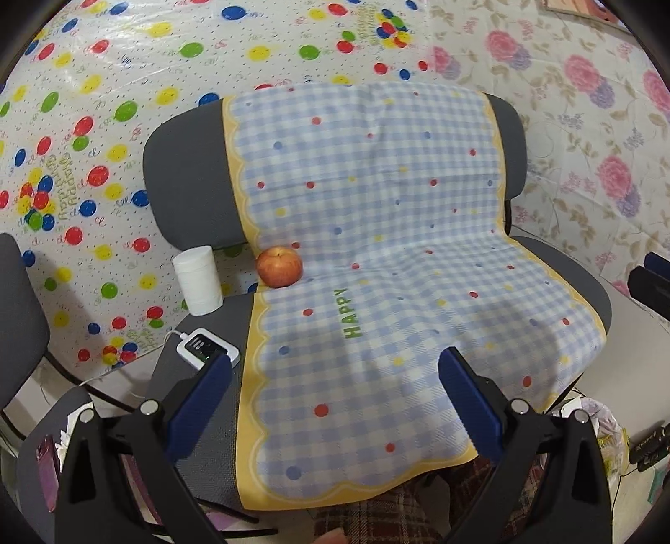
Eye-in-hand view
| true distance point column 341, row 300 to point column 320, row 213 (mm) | 157 |
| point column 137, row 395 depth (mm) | 566 |
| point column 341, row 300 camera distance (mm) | 398 |
